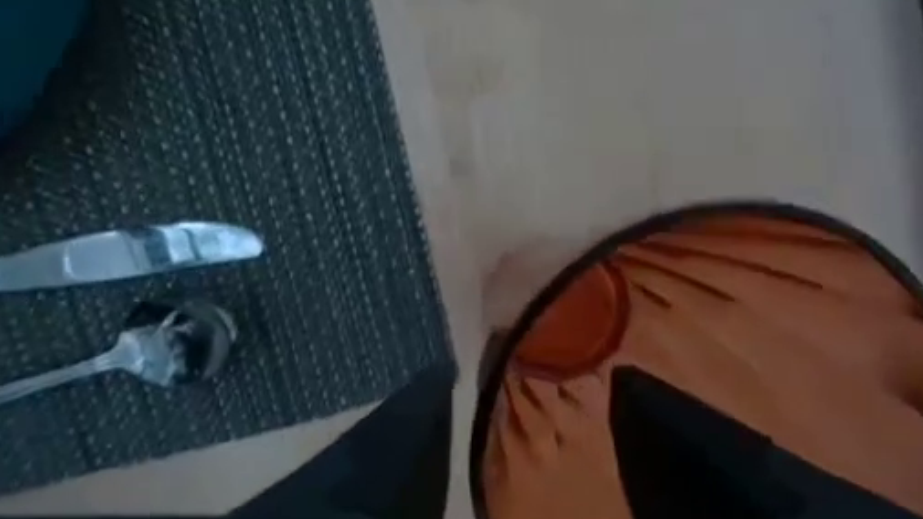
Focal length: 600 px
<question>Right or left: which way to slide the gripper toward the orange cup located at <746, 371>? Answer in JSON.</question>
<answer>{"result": "right"}</answer>
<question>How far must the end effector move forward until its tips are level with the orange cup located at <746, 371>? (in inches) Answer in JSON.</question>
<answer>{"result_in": 5.5}</answer>
